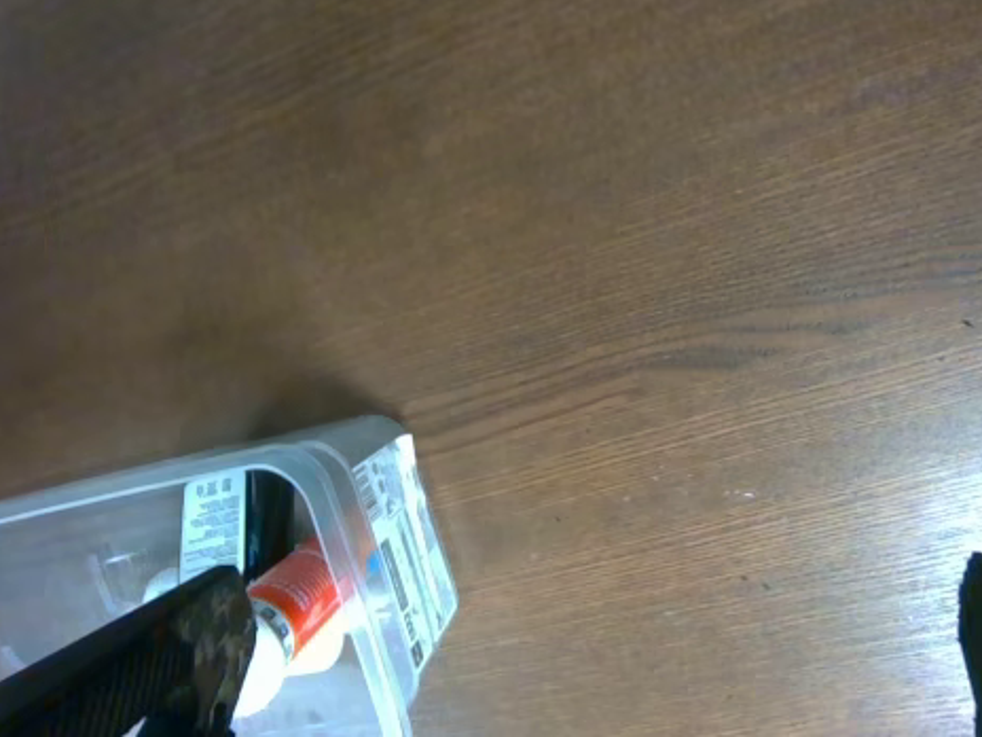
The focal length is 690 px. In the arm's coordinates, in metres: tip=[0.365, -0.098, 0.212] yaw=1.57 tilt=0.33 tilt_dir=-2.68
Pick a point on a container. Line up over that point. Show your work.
Container: pixel (32, 566)
Going straight down, the gripper lands at: (657, 363)
Gap right in the picture ≈ -0.353 m
Gap up in the picture ≈ -0.127 m
Picture right, in the arm's axes = (cos(yaw), sin(yaw)) = (cos(1.57), sin(1.57)) = (0.001, 1.000)
Picture up, in the arm's axes = (-sin(yaw), cos(yaw)) = (-1.000, 0.001)
Move = gap right * picture right + gap up * picture up = -0.353 * (0.001, 1.000) + (-0.127) * (-1.000, 0.001) = (0.127, -0.353) m
Goal = tip + move = (0.365, -0.098) + (0.127, -0.353) = (0.492, -0.451) m
Length of the move = sqrt(0.127^2 + (-0.353)^2) = 0.375 m
Lined up to begin with (within 0.02 m)? 0.375 >= 0.02, so no
